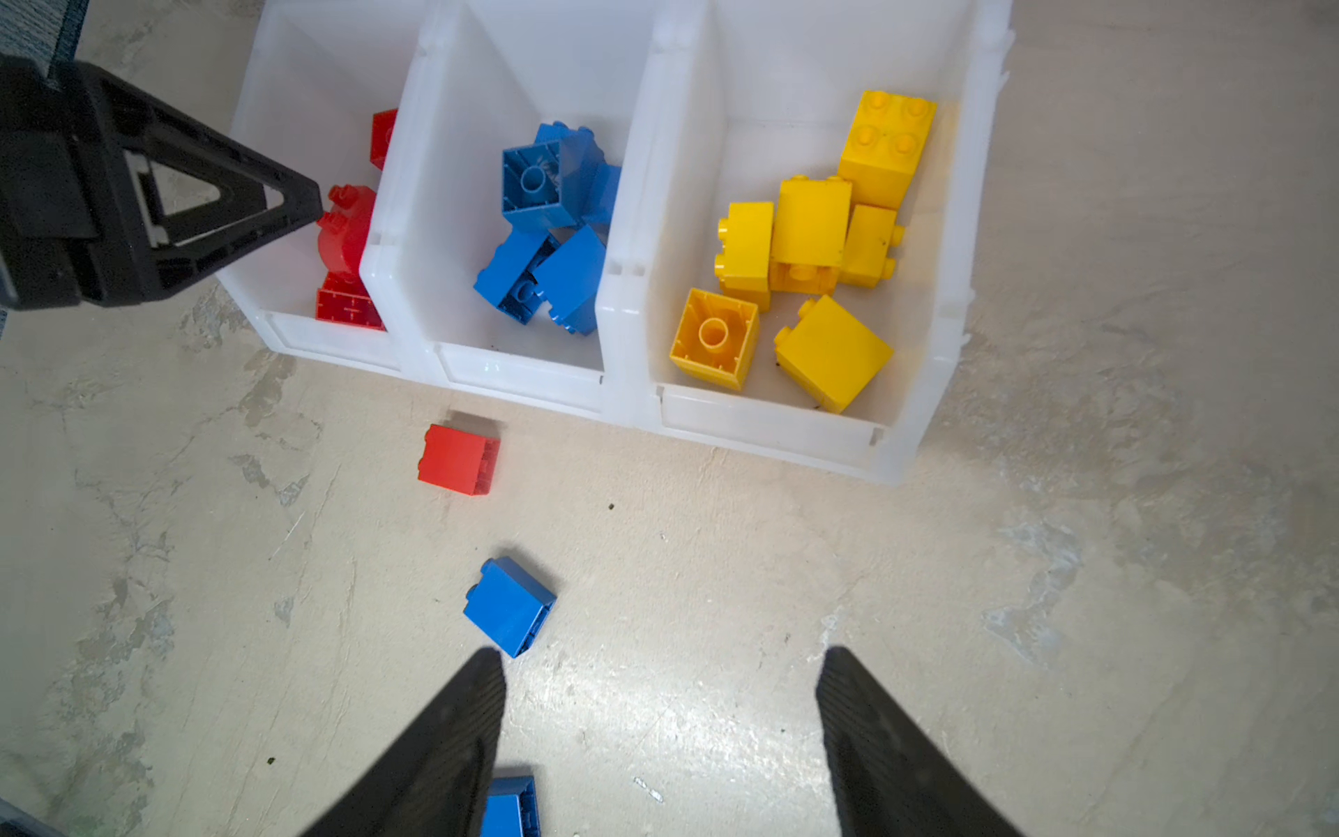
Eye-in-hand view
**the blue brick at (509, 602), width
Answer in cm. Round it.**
4 cm

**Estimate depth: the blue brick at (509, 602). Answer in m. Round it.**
0.25 m

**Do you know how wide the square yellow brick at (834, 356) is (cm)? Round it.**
4 cm

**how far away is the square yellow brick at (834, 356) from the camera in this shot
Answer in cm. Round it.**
21 cm

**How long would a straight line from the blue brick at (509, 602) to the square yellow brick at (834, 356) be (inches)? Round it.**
8 in

